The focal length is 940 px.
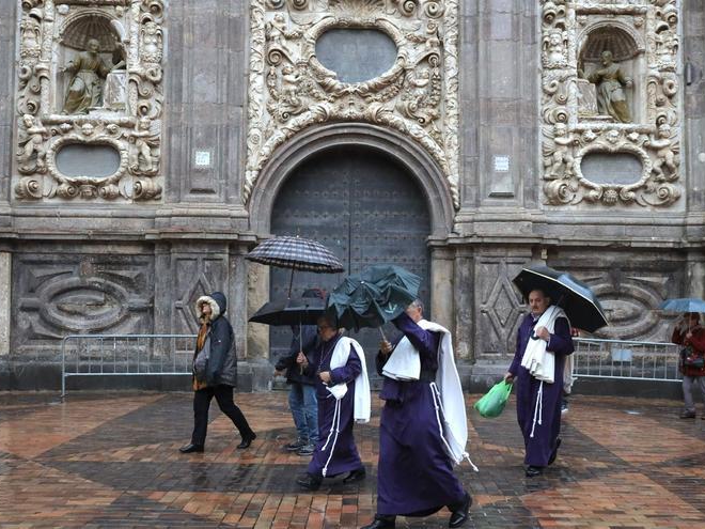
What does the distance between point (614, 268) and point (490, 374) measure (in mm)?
3054

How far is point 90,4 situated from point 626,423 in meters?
11.6

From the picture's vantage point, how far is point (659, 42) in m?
17.2

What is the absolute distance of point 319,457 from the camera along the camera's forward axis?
27.4 ft

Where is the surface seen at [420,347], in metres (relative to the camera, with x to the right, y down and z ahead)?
(0.52, 0.64, 7.20)

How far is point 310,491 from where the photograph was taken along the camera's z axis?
830 cm

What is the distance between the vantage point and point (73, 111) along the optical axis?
16979 millimetres

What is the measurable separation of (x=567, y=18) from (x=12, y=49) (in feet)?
32.6

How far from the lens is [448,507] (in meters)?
7.05

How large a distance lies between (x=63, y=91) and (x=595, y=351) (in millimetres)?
10548

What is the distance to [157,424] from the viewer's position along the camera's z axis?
40.0 feet

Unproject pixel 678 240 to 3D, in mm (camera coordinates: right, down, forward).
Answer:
(5744, -413, 16569)

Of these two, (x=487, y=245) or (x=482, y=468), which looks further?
(x=487, y=245)

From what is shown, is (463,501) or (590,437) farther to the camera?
(590,437)

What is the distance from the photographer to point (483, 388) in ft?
52.0

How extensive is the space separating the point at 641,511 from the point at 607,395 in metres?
8.79

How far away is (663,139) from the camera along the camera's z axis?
55.6 feet

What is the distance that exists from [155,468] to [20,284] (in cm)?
824

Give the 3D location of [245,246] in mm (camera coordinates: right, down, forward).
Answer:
(-1868, -316, 16373)

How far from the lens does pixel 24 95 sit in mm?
16681

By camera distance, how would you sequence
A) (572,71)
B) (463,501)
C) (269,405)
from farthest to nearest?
(572,71) > (269,405) > (463,501)

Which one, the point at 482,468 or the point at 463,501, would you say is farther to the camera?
the point at 482,468

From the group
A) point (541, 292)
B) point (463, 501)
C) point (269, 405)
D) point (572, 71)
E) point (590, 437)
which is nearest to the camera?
point (463, 501)
